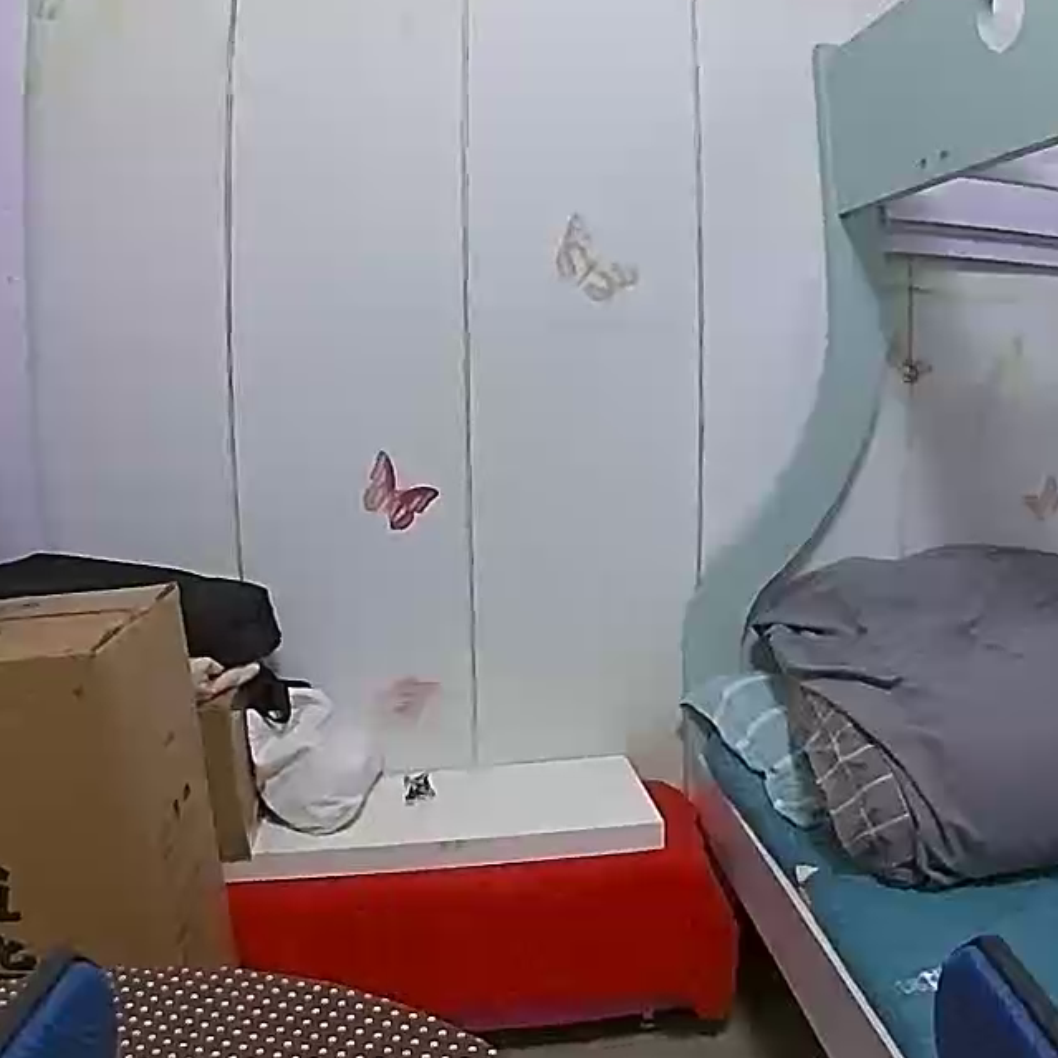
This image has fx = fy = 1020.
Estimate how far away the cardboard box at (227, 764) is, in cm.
155.9
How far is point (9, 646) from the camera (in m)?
1.03
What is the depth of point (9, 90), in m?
1.39
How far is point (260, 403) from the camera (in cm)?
164.5
